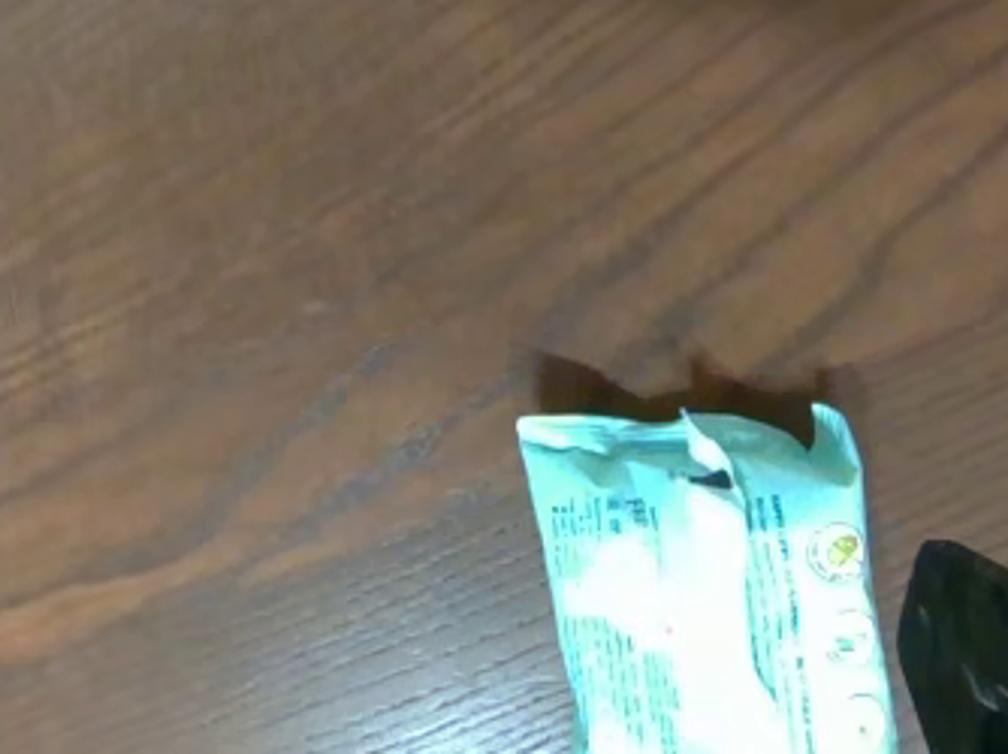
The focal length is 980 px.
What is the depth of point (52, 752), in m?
0.290
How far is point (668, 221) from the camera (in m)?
0.247
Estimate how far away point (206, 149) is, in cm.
28.3
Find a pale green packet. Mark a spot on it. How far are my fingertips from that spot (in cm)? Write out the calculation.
Where the fingertips would meet: pixel (384, 645), depth ≈ 9.5 cm
Pale green packet: pixel (701, 517), depth ≈ 21.8 cm
Forward = object depth − fingertip depth = 21.8 − 9.5 = 12.3 cm
Right of the fingertips ≈ 7.0 cm
Down from the fingertips ≈ 1.7 cm
Total distance = √(forward² + right² + down²) = √(12.3² + 7.0² + 1.7²) = 14.3 cm
